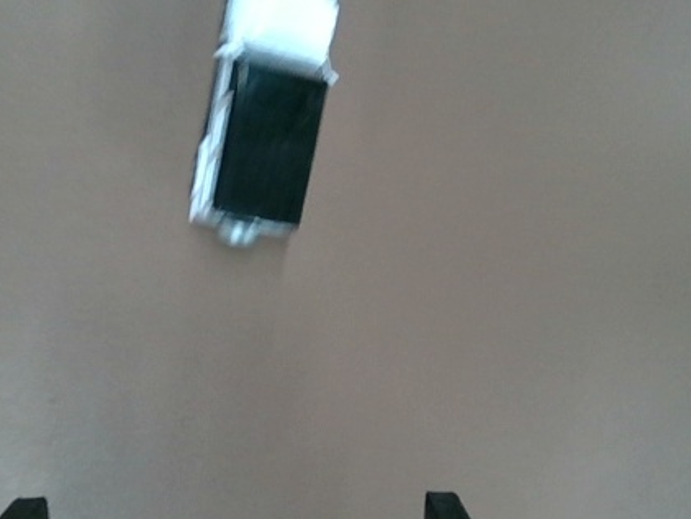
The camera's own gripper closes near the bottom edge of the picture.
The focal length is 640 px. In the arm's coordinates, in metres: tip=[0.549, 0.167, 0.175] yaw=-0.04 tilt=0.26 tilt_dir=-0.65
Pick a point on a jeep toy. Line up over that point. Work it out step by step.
Jeep toy: at (267, 117)
Going straight down, the gripper lands at: (187, 306)
Offset right in the picture ≈ 0.040 m
Offset up in the picture ≈ 0.099 m
Picture right, in the arm's axes = (cos(yaw), sin(yaw)) = (cos(-0.04), sin(-0.04)) = (0.999, -0.040)
Picture up, in the arm's axes = (-sin(yaw), cos(yaw)) = (0.040, 0.999)
Move = offset right · picture right + offset up · picture up = 0.040 · (0.999, -0.040) + 0.099 · (0.040, 0.999) = (0.044, 0.097) m
New position = tip + move = (0.549, 0.167) + (0.044, 0.097) = (0.593, 0.264) m
Distance to move = √(0.044² + 0.097²) = 0.107 m
Lined up to begin with (within 0.02 m)? 0.107 ≥ 0.02, so no
